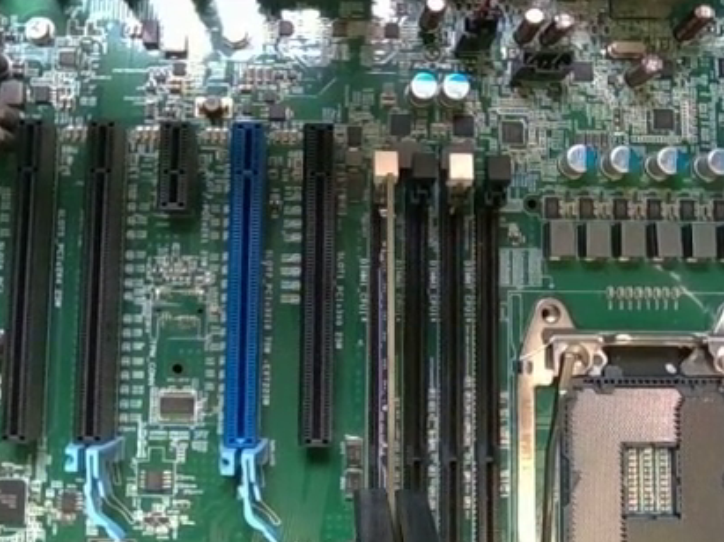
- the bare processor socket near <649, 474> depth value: 20.2 cm
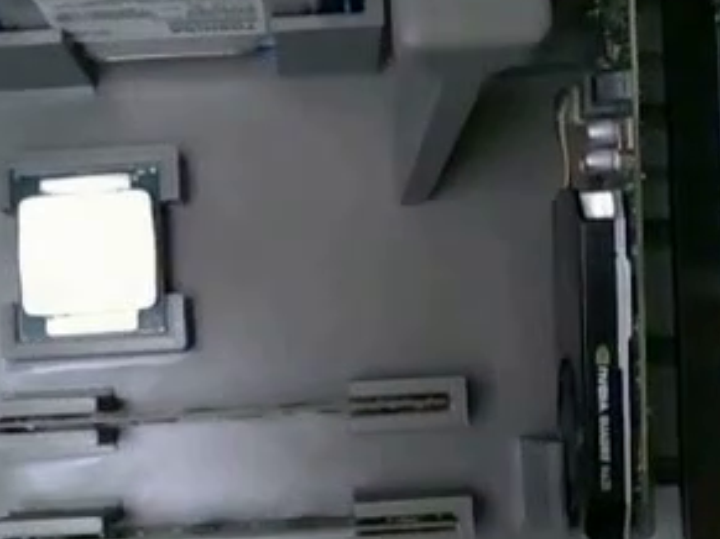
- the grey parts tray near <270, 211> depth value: 31.8 cm
